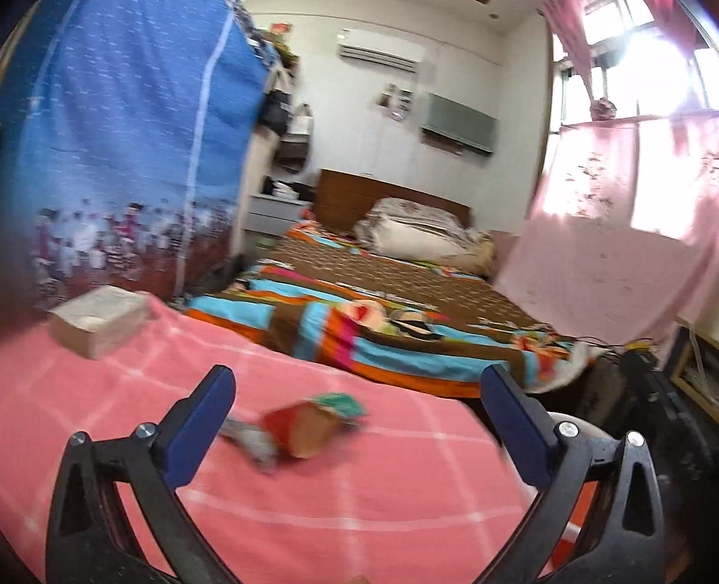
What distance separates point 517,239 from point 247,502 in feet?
6.829

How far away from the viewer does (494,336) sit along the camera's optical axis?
0.882 m

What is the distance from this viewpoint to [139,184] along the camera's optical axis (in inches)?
25.92

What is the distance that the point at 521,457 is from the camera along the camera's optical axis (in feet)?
0.218

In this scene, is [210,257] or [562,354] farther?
[210,257]

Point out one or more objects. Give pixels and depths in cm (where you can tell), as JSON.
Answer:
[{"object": "pale box", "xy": [99, 322]}, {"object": "pink checked cloth", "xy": [313, 527], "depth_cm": 13.6}]

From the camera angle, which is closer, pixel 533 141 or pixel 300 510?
pixel 300 510

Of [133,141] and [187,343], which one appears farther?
[133,141]

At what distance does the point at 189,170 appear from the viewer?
0.940 metres

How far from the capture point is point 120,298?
274mm

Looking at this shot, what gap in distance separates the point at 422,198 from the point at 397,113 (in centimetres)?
84.9

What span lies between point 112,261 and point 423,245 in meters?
1.814

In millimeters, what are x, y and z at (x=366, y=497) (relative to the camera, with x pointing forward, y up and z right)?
(170, -151, 6)

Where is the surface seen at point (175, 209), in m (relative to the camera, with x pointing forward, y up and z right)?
(0.921, 0.323, -0.719)

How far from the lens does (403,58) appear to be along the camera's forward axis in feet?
6.343

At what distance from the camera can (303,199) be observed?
2.285 metres

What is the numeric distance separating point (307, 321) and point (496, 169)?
7.865 ft

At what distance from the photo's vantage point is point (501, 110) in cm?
209.7
